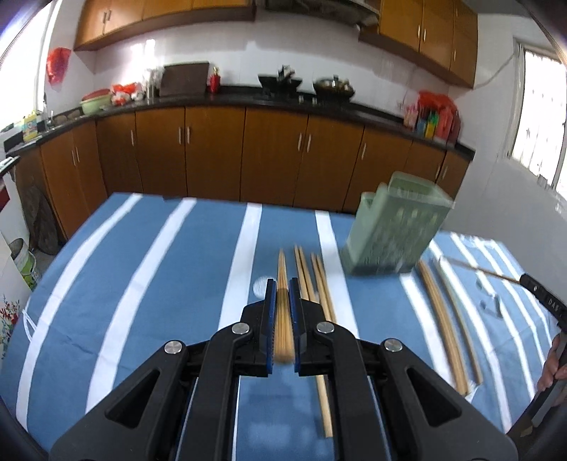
the spot at (369, 238)-the spot at (237, 331) closer to camera = spot at (237, 331)
the spot at (248, 189)-the spot at (417, 320) closer to camera = spot at (417, 320)
the spot at (274, 210)-the spot at (292, 132) closer to camera = spot at (274, 210)
